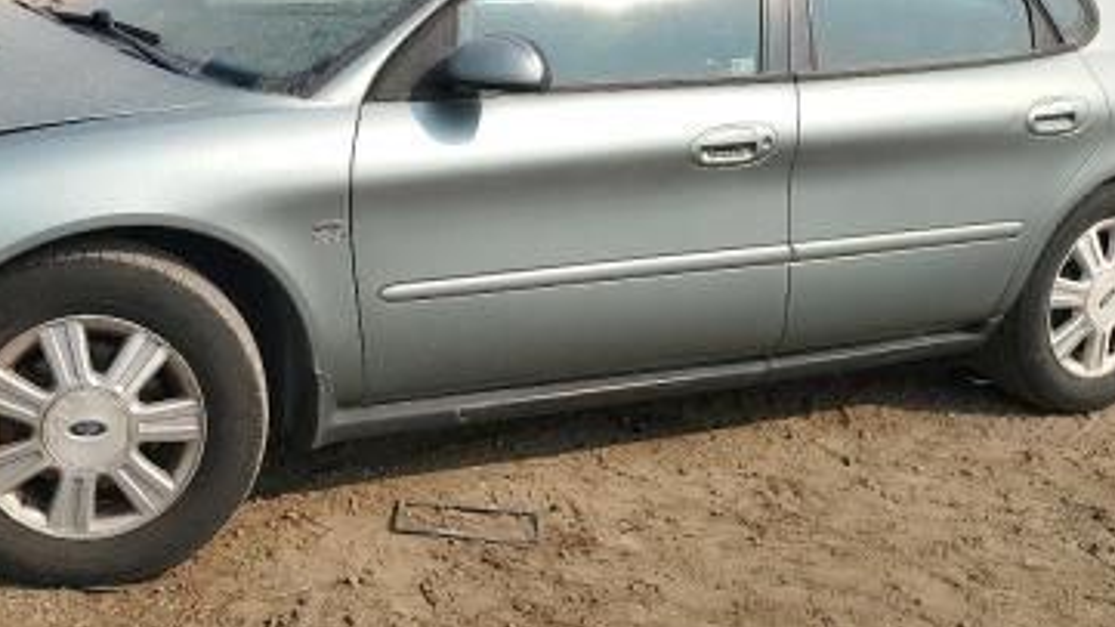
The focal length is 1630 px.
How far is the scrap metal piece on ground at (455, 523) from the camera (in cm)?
381.4
